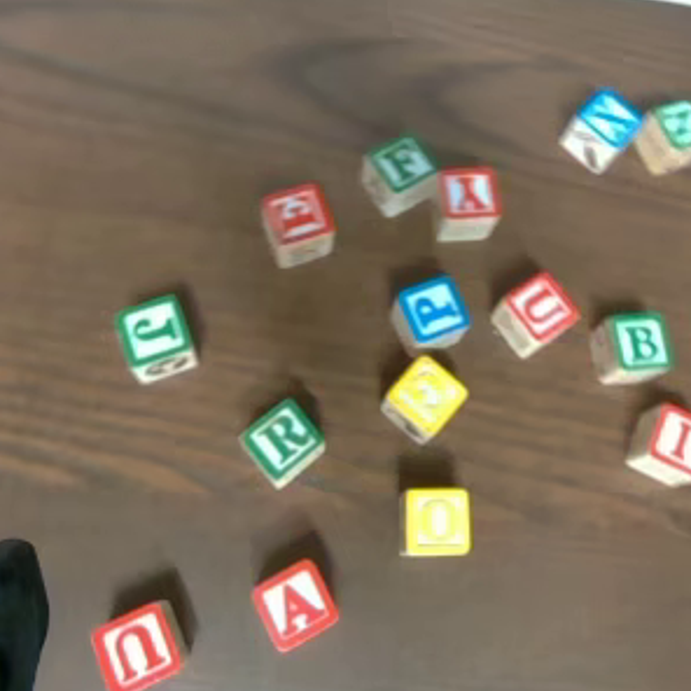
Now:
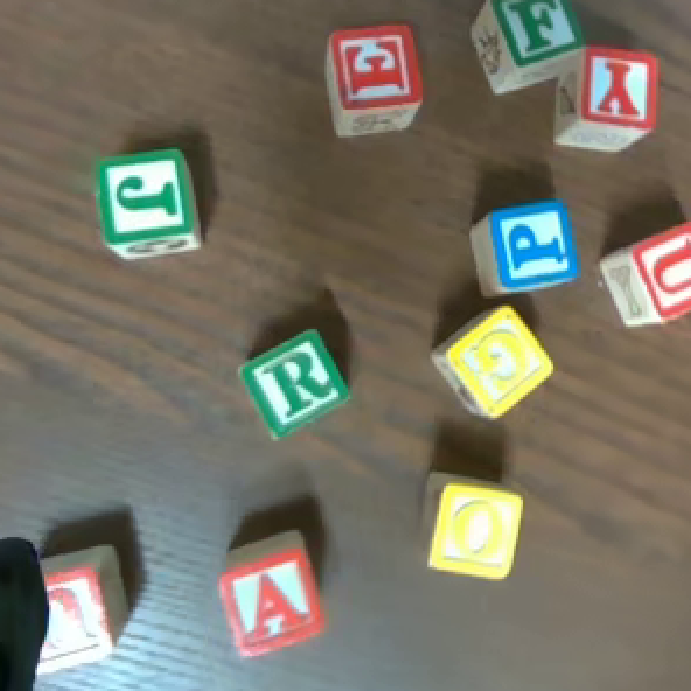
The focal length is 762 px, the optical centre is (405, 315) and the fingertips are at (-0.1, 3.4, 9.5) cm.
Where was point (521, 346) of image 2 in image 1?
[440, 381]
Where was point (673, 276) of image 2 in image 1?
[539, 310]
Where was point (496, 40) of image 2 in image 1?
[377, 181]
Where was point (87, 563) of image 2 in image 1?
[151, 602]
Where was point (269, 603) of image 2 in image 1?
[293, 606]
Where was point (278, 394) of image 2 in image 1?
[271, 448]
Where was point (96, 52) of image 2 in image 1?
[101, 247]
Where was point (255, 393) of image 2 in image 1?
[254, 451]
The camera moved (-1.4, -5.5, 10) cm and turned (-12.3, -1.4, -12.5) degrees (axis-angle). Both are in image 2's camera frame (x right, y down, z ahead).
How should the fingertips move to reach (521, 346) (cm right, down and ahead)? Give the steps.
Same point in image 1: (440, 381)
Lens distortion: small
Without the rotation = (440, 381) rotated by (12.3, 1.4, 12.5) degrees = (461, 226)
Parallax in y = 226 - 346 = -120 px
Pixels from centre = 226 - 315 = -89 px
Depth = (focal length × move down - pixels from centre × move ahead) / parallax = (762 × (-5.5) - (-89) × 10) / (-120) = (-4191 - (-890)) / (-120) = -3301 / (-120) = 27.5 cm
Right of the camera = (x - centre x) × depth / focal length = (521 - 405) × 27.5 / 762 = 4.2 cm
Down from the camera = (y - centre y) × depth / focal length = (346 - 315) × 27.5 / 762 = 1.1 cm
From the fingertips = (right, down, depth) - fingertips = (4.2, 1.1, 27.5) - (-0.1, 3.4, 9.5) = (4.3, -2.3, 18.0) cm
Would the fingertips close on that exact spot? no
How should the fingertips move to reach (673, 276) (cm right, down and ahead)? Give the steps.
Same point in image 1: (539, 310)
Lens distortion: small
Without the rotation = (539, 310) rotated by (12.3, 1.4, 12.5) degrees = (577, 177)
Parallax in y = 177 - 276 = -99 px
Pixels from centre = 177 - 315 = -138 px
Depth = (focal length × move down - pixels from centre × move ahead) / parallax = (762 × (-5.5) - (-138) × 10) / (-99) = (-4191 - (-1380)) / (-99) = -2811 / (-99) = 28.4 cm
Right of the camera = (x - centre x) × depth / focal length = (673 - 405) × 28.4 / 762 = 10.0 cm
Down from the camera = (y - centre y) × depth / focal length = (276 - 315) × 28.4 / 762 = -1.5 cm
From the fingertips = (right, down, depth) - fingertips = (10.0, -1.5, 28.4) - (-0.1, 3.4, 9.5) = (10.1, -4.9, 18.9) cm
Would the fingertips close on that exact spot? no
